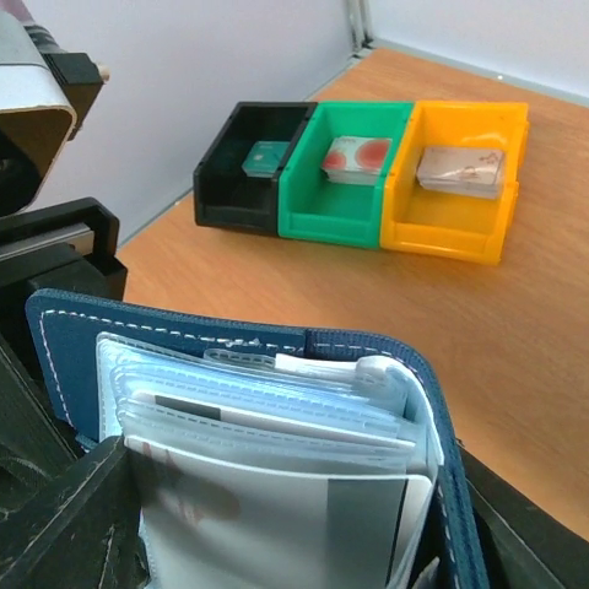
If this image were split down the middle into two tiles, which tile would hold the part of the card holder near (66, 322), right or left? left
Of the left or right border of the picture, which does the yellow bin near (448, 233) sit away from? left
If you stood where the camera is, facing the same way, which way, left or right, would you turn your head to look straight at the card holder near (66, 322)? left
